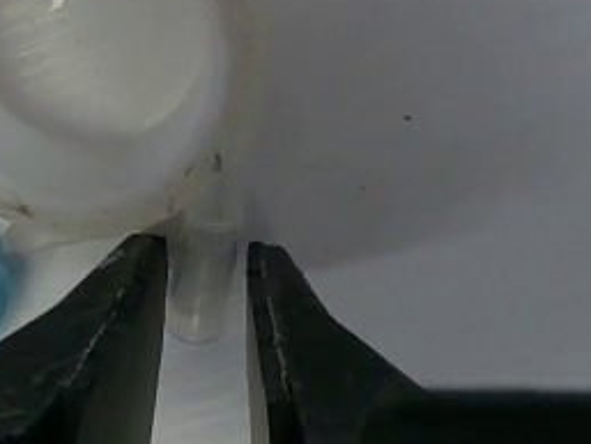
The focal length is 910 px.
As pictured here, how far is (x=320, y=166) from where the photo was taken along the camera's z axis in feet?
0.478

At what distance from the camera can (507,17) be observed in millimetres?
136

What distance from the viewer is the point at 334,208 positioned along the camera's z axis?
150mm

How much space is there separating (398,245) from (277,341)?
6.0cm

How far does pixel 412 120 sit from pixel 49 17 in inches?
2.29

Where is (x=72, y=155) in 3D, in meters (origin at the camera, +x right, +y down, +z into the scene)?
(-0.034, -0.010, 0.137)

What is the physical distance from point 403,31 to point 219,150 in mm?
35

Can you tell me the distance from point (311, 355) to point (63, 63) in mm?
65

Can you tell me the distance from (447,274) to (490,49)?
0.041 meters

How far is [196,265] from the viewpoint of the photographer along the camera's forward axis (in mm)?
151

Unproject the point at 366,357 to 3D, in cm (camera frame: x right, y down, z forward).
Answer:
(0.7, 1.4, 9.5)

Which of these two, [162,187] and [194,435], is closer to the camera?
[162,187]

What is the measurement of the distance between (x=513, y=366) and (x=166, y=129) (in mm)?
79

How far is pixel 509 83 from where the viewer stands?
5.58 inches

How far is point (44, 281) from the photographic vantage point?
151 mm

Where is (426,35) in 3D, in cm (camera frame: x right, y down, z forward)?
(2.0, -2.8, 13.7)

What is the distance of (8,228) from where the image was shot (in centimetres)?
14.5

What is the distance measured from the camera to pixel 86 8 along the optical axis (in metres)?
0.129

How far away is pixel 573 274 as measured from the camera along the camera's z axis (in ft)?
0.528
